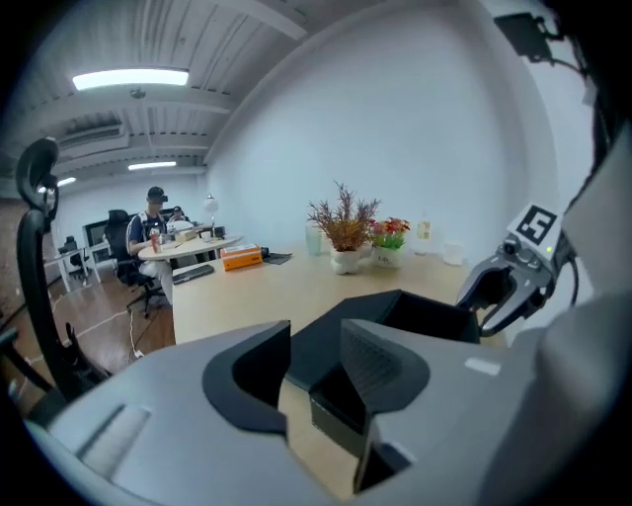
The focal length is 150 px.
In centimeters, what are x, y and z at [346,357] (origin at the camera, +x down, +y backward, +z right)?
(8.0, -9.7, 2.3)

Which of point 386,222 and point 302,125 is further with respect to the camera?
point 302,125

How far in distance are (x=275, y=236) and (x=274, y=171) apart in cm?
75.6

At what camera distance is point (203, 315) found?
28.4 centimetres

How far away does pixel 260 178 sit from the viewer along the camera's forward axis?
1720 mm

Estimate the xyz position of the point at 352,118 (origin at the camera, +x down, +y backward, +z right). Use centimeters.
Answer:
(-94.8, -83.5, 25.6)

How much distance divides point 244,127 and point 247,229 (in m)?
1.636

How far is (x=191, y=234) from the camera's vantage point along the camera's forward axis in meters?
1.257

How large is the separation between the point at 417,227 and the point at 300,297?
77.3cm

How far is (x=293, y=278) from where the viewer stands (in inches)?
19.36

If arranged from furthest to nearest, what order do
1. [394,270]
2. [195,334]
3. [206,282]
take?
[394,270] > [206,282] > [195,334]

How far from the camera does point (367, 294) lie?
1.285 ft

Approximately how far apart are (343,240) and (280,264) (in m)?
0.282

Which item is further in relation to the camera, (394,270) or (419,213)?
(419,213)

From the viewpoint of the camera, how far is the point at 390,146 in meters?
0.742

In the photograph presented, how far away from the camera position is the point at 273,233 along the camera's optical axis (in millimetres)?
1766

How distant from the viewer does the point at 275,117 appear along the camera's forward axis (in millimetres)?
1319

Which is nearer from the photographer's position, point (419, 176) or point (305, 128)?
point (419, 176)

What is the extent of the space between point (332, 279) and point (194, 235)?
5.194ft

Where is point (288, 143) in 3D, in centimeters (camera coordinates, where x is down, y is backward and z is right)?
(-107.2, -128.6, -27.1)

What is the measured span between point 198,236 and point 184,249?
559mm

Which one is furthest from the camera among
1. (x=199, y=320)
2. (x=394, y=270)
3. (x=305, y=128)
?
(x=305, y=128)

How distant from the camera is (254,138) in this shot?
1.659 m
